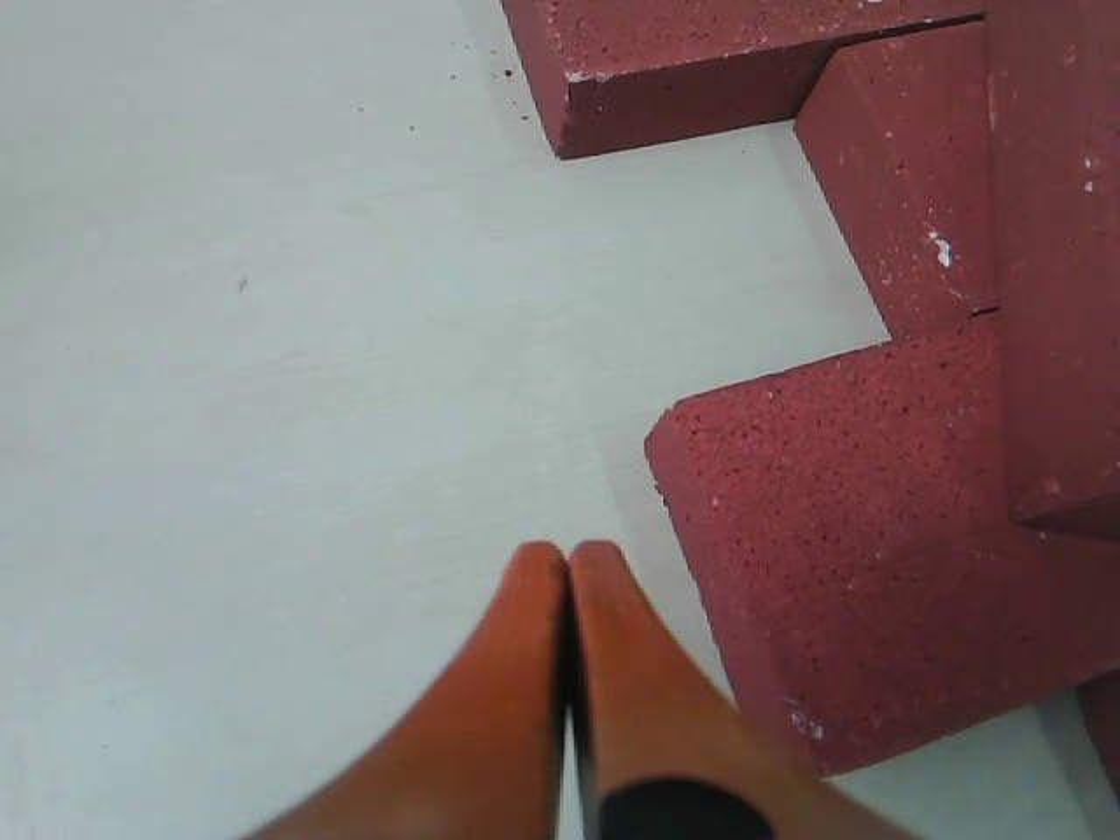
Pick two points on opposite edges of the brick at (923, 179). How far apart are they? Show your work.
Actual span ≈ 6.6 cm
Edge pixels: (822, 184), (988, 177)
Span in the image = √((988 - 822)² + (184 - 177)²) = 166 px
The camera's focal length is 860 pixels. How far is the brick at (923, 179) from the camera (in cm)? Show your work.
Depth = focal length · actual span / span in the image = 860 · 6.6 / 166 = 34.2 cm
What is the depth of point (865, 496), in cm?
27.7
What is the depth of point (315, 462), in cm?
30.8
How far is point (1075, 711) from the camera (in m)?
0.31
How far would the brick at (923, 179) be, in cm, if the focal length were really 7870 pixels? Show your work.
Depth = focal length · actual span / span in the image = 7870 · 6.6 / 166 = 312.9 cm
